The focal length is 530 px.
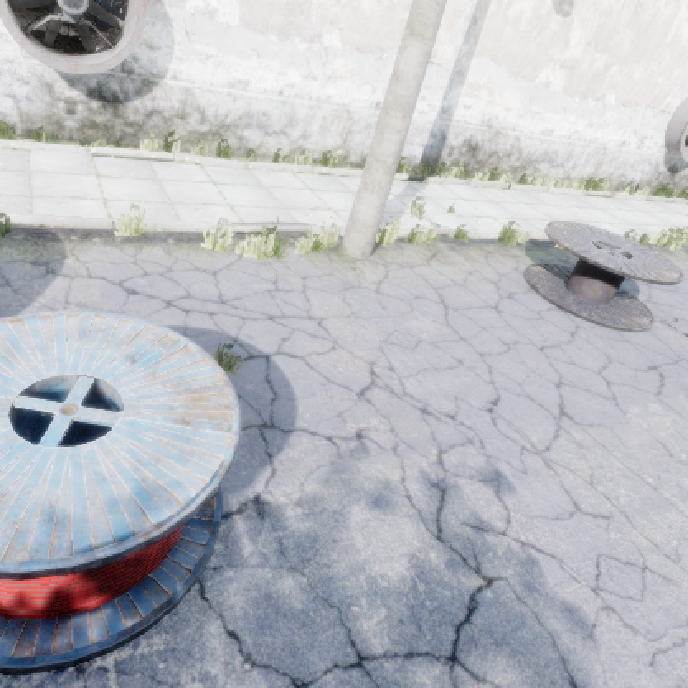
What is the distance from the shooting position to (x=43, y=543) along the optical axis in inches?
95.5

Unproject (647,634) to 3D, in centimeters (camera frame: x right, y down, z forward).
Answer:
(210, 200, 411)

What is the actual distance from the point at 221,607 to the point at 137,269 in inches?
166

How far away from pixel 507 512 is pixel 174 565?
273cm

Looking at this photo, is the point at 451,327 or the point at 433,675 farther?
the point at 451,327

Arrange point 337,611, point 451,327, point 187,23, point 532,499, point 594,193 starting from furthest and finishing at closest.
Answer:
1. point 594,193
2. point 187,23
3. point 451,327
4. point 532,499
5. point 337,611

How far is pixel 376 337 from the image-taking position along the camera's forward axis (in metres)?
6.39

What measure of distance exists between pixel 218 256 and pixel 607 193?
1390cm

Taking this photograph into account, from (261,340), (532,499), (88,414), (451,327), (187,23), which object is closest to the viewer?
(88,414)

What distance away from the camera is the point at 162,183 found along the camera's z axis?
28.3ft

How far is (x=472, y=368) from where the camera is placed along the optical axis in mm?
6373

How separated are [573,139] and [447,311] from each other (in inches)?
425

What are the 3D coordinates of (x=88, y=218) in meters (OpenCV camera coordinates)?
(-3.43, -1.69, 6.67)

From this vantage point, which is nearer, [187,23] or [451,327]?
[451,327]

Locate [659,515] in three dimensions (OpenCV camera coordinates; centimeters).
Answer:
(280, 150, 517)

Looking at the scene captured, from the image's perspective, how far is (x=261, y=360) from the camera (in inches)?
214

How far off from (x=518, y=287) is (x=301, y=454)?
18.4ft

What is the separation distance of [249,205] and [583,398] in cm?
581

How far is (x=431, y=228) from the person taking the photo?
9246 millimetres

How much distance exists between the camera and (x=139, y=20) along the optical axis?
8.02 m

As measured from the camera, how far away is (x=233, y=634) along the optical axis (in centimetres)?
325

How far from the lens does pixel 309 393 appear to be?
5.21 m

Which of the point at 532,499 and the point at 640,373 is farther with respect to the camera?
the point at 640,373
